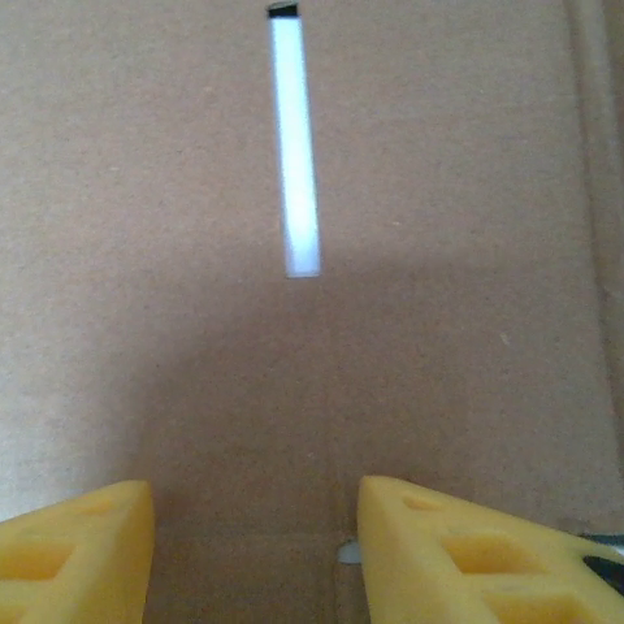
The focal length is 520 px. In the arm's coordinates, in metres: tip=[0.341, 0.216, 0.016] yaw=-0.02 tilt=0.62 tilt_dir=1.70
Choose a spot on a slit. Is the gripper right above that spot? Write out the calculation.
Slit: pixel (294, 143)
Spot straight below the gripper: (258, 501)
Gap right in the image ~ 0.010 m
Gap up in the image ~ 0.071 m
Image right, in the arm's axes = (cos(yaw), sin(yaw)) = (cos(-0.02), sin(-0.02)) = (1.000, -0.020)
Image up, in the arm's axes = (-sin(yaw), cos(yaw)) = (0.020, 1.000)
Move = gap right * image right + gap up * image up = 0.010 * (1.000, -0.020) + 0.071 * (0.020, 1.000) = (0.011, 0.071) m
Goal = tip + move = (0.341, 0.216) + (0.011, 0.071) = (0.352, 0.287) m
Length of the move = sqrt(0.011**2 + 0.071**2) = 0.072 m
Lined up (within 0.02 m)? 0.072 >= 0.02, so no
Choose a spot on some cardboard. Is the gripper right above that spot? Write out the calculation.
Cardboard: pixel (89, 260)
Spot straight below the gripper: (258, 501)
Gap right in the image ~ -0.034 m
Gap up in the image ~ 0.048 m
Image right, in the arm's axes = (cos(yaw), sin(yaw)) = (cos(-0.02), sin(-0.02)) = (1.000, -0.020)
Image up, in the arm's axes = (-sin(yaw), cos(yaw)) = (0.020, 1.000)
Move = gap right * image right + gap up * image up = -0.034 * (1.000, -0.020) + 0.048 * (0.020, 1.000) = (-0.033, 0.049) m
Goal = tip + move = (0.341, 0.216) + (-0.033, 0.049) = (0.308, 0.265) m
Length of the move = sqrt((-0.033)**2 + 0.049**2) = 0.059 m
Lined up (within 0.02 m)? 0.059 >= 0.02, so no
